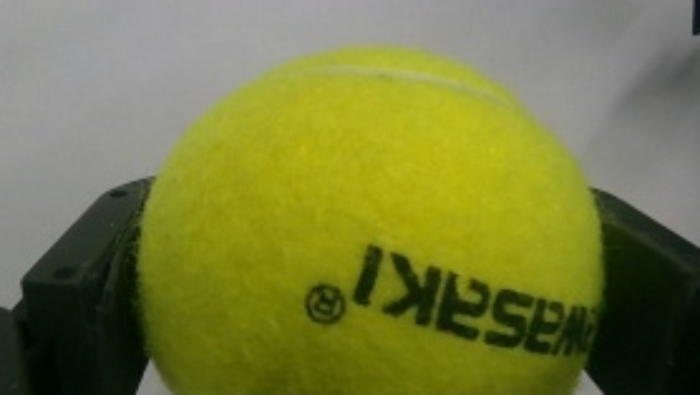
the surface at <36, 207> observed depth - 0.16 m
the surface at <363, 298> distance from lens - 0.05 m
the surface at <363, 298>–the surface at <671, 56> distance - 0.30 m
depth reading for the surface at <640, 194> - 0.25 m
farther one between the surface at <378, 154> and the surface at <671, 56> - The surface at <671, 56>
